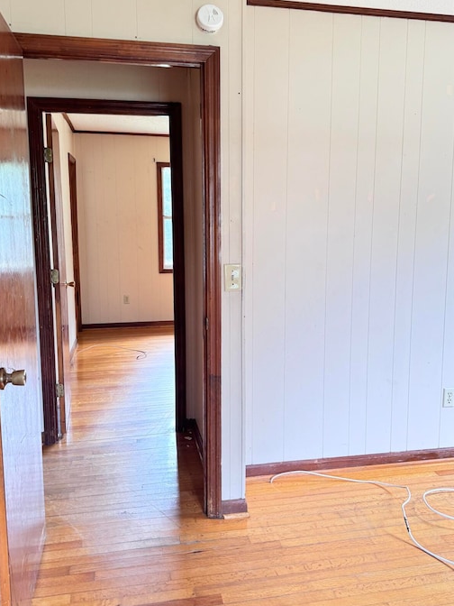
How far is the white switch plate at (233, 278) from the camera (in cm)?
220.7
